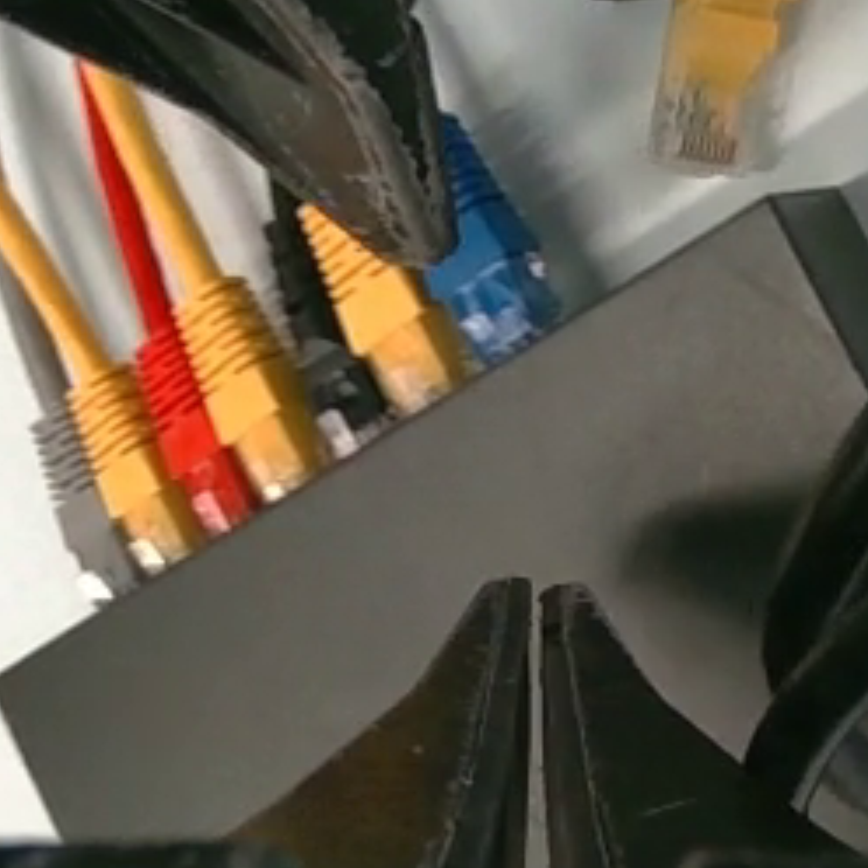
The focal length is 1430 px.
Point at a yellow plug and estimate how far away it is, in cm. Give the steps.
Location: (145, 498)
Edge pixels: (90, 378), (174, 563)
Apparent size = √((174 - 90)² + (563 - 378)²) = 203 px
True size ≈ 3.2 cm
Depth = focal length · true size / apparent size = 1430 · 3.2 / 203 = 22.5 cm
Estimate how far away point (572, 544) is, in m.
0.177
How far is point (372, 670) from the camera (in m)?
0.196
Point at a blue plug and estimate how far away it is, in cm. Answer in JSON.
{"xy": [495, 288], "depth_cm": 18.6}
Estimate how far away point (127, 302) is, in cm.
24.0
